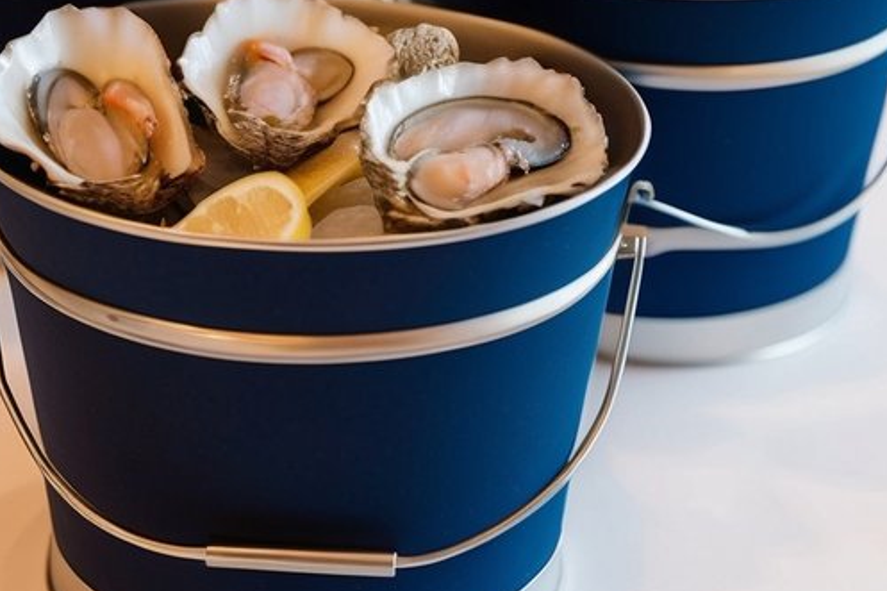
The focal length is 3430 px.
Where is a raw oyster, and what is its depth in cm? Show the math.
Location: (479, 141)
Opposite edges: (361, 158), (602, 124)
Size in the image = √((602 - 361)² + (158 - 124)²) = 243 px
Physical size ≈ 8.1 cm
Depth = focal length · physical size / size in the image = 3430 · 8.1 / 243 = 114.3 cm
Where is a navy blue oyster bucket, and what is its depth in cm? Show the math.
Location: (309, 416)
Opposite edges: (43, 468), (621, 352)
Size in the image = √((621 - 43)² + (468 - 352)²) = 590 px
Physical size ≈ 18.9 cm
Depth = focal length · physical size / size in the image = 3430 · 18.9 / 590 = 109.9 cm
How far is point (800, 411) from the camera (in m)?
1.28
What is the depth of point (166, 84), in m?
1.19
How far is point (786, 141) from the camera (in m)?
1.27
